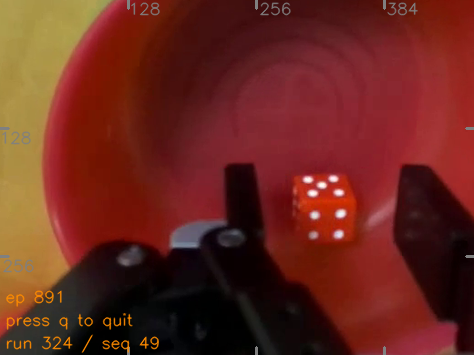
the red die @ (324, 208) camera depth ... 187 mm
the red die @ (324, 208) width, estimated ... 18 mm
